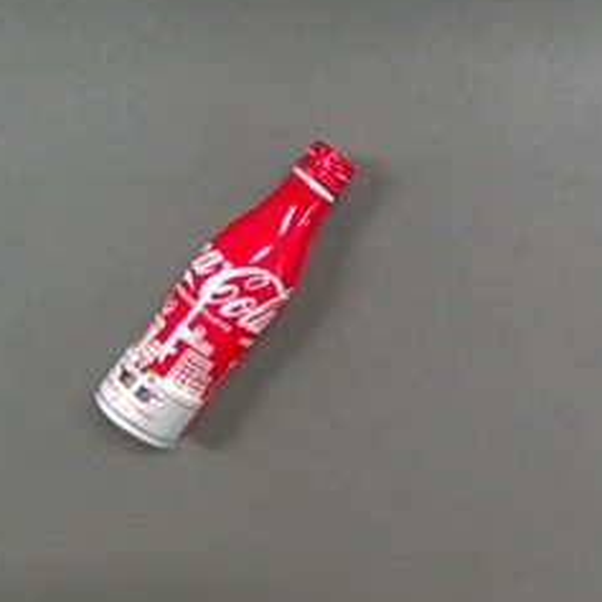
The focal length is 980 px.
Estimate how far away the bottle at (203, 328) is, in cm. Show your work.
True span: about 18.8 cm
Edges: (128, 430), (336, 151)
Apparent span = sqrt((336 - 128)^2 + (430 - 151)^2) = 348 px
Distance = focal length * true span / apparent span = 980 * 18.8 / 348 = 52.9 cm
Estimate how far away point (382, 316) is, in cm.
57.2
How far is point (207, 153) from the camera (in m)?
0.556
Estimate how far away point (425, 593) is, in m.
0.598
